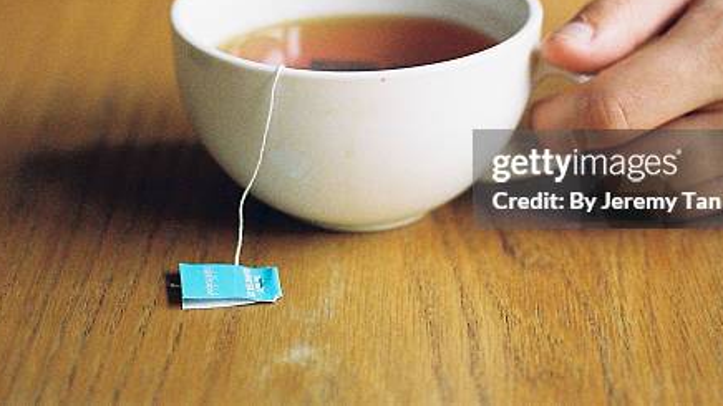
The object referred to as the blue tea bag tag at (226, 285) is roughly 27 mm long.
The camera's distance to the white ceramic cup at (354, 111) comes out to 454 mm.
